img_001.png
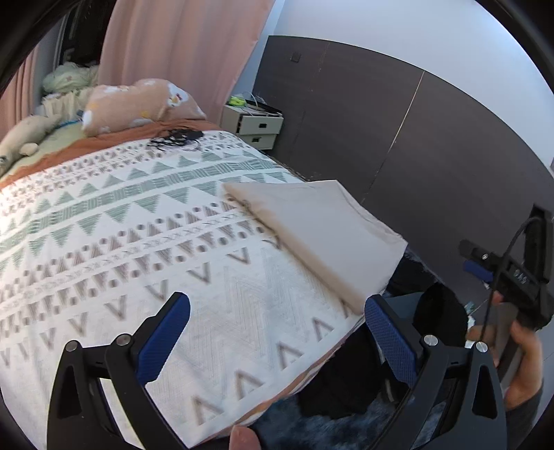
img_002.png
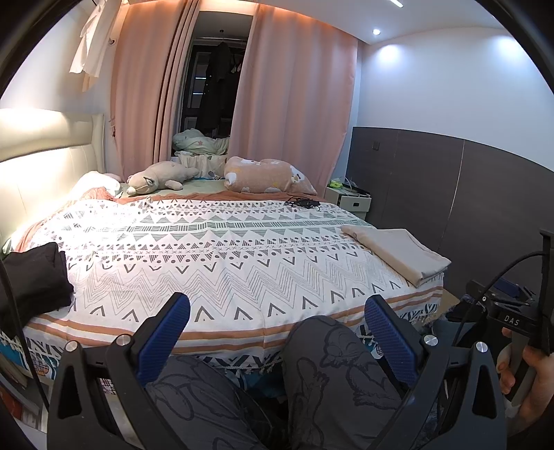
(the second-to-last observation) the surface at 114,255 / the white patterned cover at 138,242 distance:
2.3 inches
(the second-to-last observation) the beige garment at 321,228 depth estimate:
18.2 inches
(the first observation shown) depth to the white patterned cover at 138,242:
13.9 inches
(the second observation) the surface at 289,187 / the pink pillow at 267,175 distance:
7.1 inches
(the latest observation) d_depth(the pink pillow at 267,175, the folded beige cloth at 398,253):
30.3 inches
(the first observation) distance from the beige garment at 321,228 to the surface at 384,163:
39.9 inches
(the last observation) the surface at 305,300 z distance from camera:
18.7 inches
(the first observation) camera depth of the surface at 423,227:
43.2 inches
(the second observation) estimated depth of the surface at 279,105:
67.0 inches
